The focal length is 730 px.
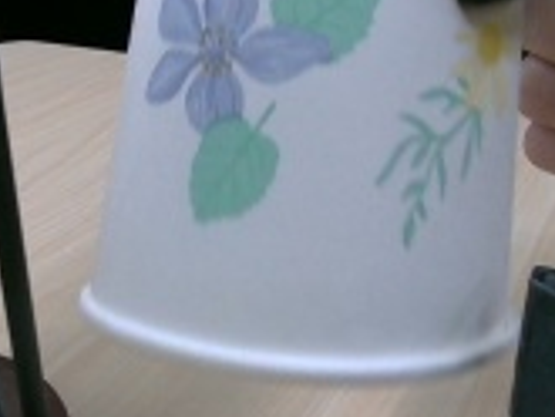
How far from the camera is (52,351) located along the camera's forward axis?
0.24 meters

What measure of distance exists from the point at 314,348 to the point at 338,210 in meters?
0.02

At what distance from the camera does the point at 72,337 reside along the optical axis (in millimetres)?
250

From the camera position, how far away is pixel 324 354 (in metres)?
0.10

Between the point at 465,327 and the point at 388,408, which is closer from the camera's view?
the point at 465,327

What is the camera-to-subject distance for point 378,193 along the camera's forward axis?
9.6 cm

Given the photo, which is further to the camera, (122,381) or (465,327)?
(122,381)

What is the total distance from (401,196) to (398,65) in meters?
0.02

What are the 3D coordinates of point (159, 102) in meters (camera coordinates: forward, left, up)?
(0.100, 0.016, 0.014)

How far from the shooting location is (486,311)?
0.10 meters

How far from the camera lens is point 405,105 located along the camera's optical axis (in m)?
0.10

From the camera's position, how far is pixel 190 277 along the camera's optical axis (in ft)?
0.32

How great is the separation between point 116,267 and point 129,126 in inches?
0.81

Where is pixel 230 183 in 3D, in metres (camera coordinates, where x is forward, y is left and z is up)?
(0.096, 0.006, 0.003)

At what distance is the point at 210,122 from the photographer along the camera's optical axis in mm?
96

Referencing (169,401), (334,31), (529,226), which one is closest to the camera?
(334,31)

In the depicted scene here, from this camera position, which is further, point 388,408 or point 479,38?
point 388,408

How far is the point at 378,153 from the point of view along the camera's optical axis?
0.10m

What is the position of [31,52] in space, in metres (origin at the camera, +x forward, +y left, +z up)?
(0.615, 0.211, 0.134)

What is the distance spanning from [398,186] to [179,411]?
0.476ft

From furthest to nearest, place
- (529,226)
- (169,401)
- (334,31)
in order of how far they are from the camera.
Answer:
(529,226) → (169,401) → (334,31)
